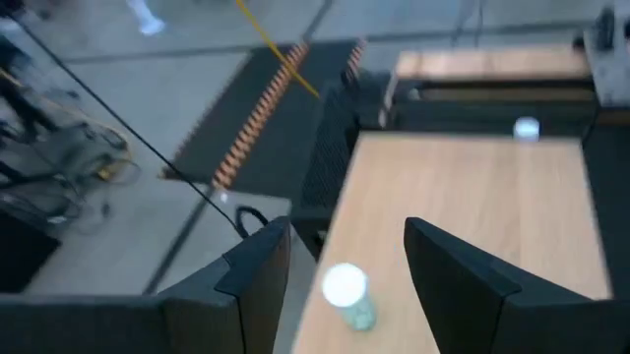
distance from camera to point (472, 151)	29.5 cm
distance from camera to point (57, 120)	269.2 cm
distance from camera to point (190, 110)	239.6 cm
distance from camera to point (383, 182)	30.1 cm
distance from camera to point (336, 314)	23.6 cm
distance from camera to point (353, 79)	112.1 cm
point (353, 79) ↔ point (472, 151) distance	88.9 cm
point (336, 314) / point (251, 138) distance	182.7 cm
